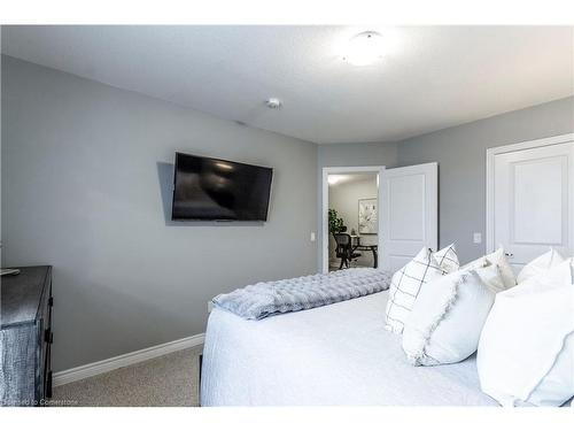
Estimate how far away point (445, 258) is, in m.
1.49
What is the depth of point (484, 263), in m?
1.43
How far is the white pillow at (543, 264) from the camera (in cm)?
136.1
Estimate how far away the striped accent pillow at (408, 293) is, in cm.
130.8
